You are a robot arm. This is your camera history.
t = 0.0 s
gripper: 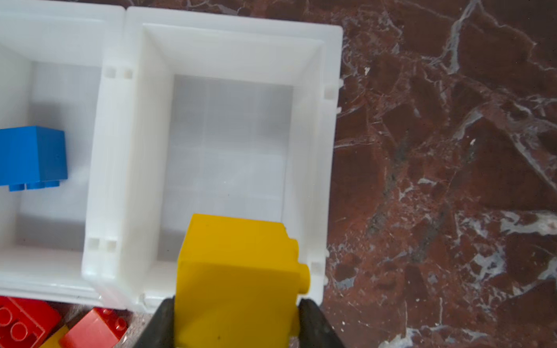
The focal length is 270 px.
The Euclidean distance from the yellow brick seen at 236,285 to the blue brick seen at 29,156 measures 18.8 centimeters.
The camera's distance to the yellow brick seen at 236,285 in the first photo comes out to 8.3 centimeters.
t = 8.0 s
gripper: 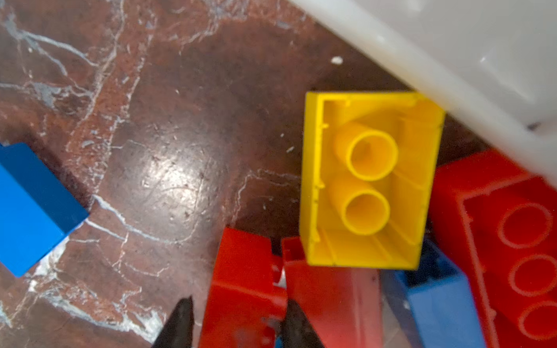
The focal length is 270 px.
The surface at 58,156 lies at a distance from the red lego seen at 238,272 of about 8.4 centimeters.
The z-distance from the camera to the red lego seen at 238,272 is 8.5 centimeters.
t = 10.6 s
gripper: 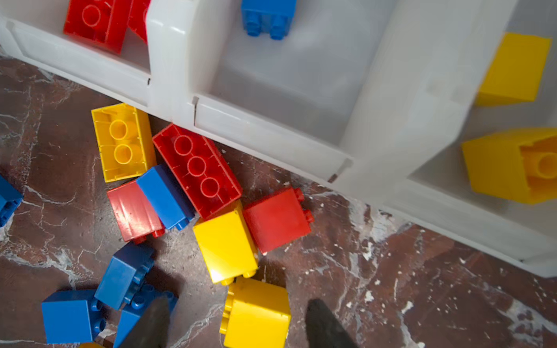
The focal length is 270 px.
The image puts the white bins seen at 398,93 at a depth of 14.0 centimeters.
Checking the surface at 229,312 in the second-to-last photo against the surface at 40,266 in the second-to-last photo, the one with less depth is the surface at 229,312 in the second-to-last photo.
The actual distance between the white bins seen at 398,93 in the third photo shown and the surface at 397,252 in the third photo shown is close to 12.0 centimeters.
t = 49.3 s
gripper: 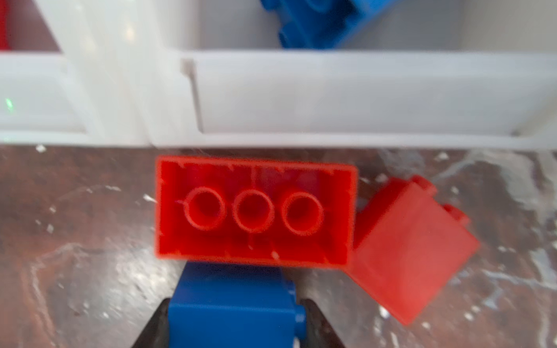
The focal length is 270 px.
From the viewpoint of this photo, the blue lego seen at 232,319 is 8.4 centimeters away.
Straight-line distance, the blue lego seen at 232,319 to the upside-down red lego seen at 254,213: 3.1 centimeters.
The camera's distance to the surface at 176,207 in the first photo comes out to 21.0 centimeters.
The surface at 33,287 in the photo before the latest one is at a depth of 19.7 centimeters.
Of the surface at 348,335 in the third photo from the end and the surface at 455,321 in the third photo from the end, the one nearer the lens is the surface at 455,321 in the third photo from the end.
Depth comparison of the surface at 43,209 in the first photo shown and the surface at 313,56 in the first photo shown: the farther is the surface at 43,209 in the first photo shown.
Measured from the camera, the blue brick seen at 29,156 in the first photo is 16.3 centimeters away.
